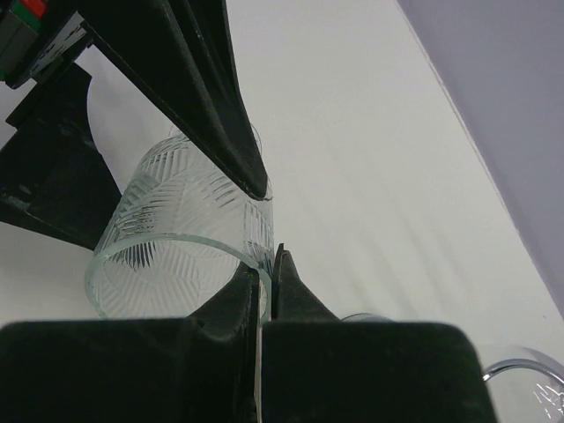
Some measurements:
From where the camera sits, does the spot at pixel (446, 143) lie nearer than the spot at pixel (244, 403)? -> No
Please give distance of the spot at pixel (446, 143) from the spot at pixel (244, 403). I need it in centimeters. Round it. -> 54
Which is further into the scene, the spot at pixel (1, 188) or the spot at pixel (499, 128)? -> spot at pixel (499, 128)
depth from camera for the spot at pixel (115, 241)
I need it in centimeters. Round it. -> 11
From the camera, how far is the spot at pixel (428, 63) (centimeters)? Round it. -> 55
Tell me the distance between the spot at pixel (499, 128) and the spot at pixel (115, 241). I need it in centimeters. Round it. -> 58
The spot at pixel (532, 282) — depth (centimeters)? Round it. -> 54
